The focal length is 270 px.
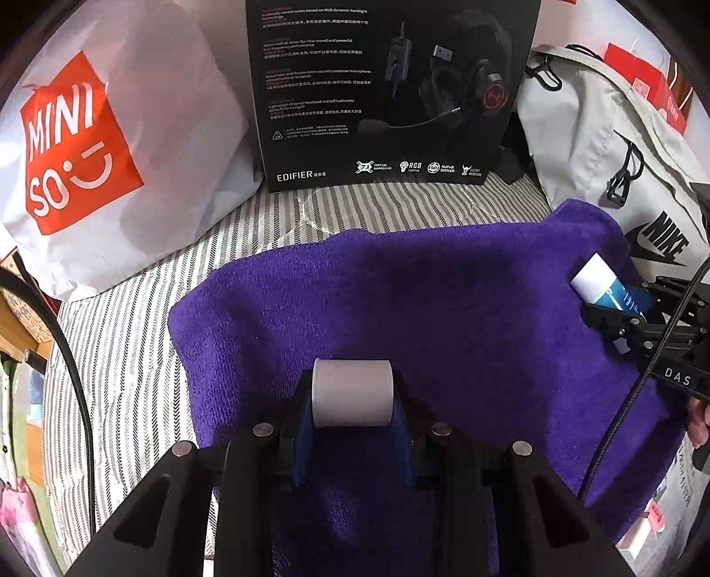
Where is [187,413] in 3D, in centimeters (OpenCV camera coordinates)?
(-8.7, 5.6, 11.9)

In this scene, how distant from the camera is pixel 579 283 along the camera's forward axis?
0.152m

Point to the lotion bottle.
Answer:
(599, 284)

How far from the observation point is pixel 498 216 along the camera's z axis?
211 millimetres

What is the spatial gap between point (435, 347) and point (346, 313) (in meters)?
0.050

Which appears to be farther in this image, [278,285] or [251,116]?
[251,116]

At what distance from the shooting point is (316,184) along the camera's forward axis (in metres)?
0.209

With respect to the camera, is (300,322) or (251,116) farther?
(251,116)

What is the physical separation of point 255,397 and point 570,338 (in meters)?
0.194

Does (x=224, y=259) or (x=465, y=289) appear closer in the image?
(x=465, y=289)

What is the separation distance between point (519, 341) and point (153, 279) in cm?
25.2

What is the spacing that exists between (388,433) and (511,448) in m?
0.064

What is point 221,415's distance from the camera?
3.48 inches

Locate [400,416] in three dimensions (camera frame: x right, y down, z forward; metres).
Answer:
(0.017, 0.037, 0.087)

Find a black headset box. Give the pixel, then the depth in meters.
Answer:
(391,89), 0.143 meters

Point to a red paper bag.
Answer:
[643, 89]

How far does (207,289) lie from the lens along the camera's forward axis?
11.4cm

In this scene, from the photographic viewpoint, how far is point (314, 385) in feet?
0.322

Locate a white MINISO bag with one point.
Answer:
[111,147]

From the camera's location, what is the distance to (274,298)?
4.92 inches

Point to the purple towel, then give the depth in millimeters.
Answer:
[444, 311], 145 millimeters

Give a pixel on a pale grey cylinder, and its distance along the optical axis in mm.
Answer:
(352, 393), 98 mm

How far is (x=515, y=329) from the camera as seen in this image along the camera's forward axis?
144 mm
